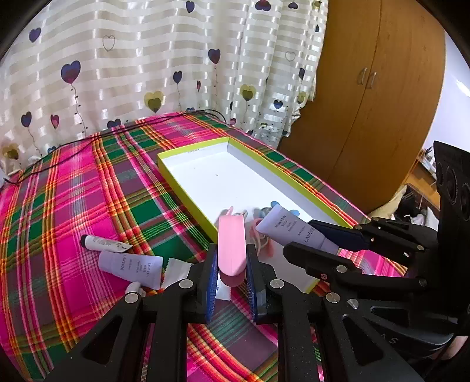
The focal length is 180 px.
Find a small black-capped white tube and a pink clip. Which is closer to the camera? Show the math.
Small black-capped white tube: at (103, 242), depth ~ 16.0 cm
Pink clip: at (231, 235), depth ~ 11.9 cm
Comparison: 11.9 < 16.0
Closer: pink clip
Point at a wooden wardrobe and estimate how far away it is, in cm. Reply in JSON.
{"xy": [367, 102], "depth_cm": 62.9}
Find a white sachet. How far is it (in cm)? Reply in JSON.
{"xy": [176, 269], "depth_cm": 17.2}
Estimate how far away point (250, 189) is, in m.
0.287
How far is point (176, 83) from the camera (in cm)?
48.6
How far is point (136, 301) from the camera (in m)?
0.063
